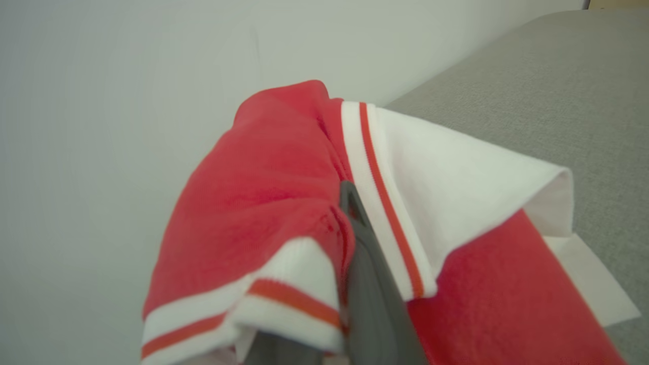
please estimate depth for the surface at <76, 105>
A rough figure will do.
Somewhere near 0.23m.

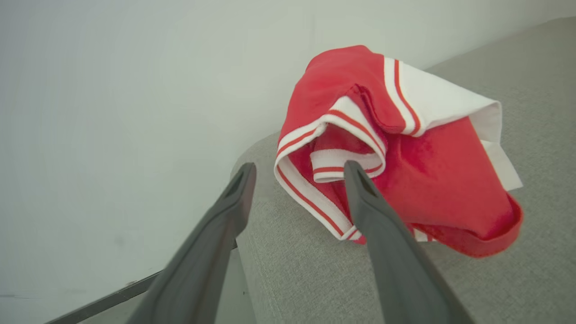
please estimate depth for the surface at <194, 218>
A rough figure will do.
Somewhere near 0.55m.

